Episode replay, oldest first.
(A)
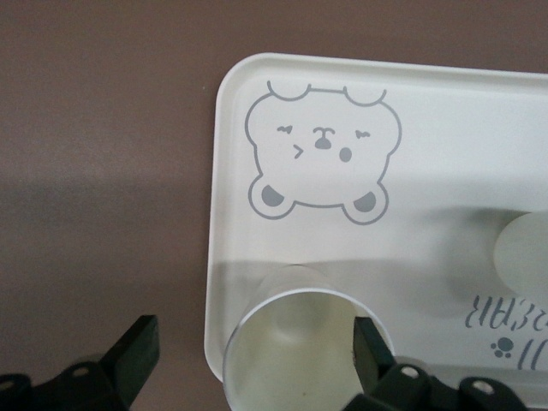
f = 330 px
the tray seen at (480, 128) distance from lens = 221 millimetres.
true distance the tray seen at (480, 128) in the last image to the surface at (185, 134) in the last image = 198 millimetres.
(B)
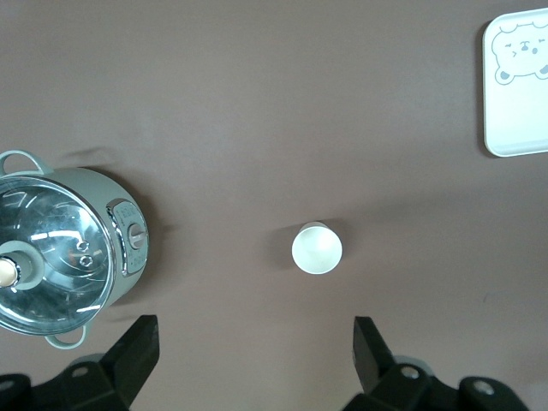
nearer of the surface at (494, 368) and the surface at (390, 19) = The surface at (390, 19).
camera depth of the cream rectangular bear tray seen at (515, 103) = 544 millimetres.
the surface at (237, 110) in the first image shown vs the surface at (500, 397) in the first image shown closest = The surface at (500, 397) in the first image shown.
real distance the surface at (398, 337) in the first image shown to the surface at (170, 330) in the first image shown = 159 millimetres.
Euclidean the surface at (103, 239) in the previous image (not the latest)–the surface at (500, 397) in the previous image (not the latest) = 227 millimetres.
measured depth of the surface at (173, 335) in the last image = 640 millimetres.
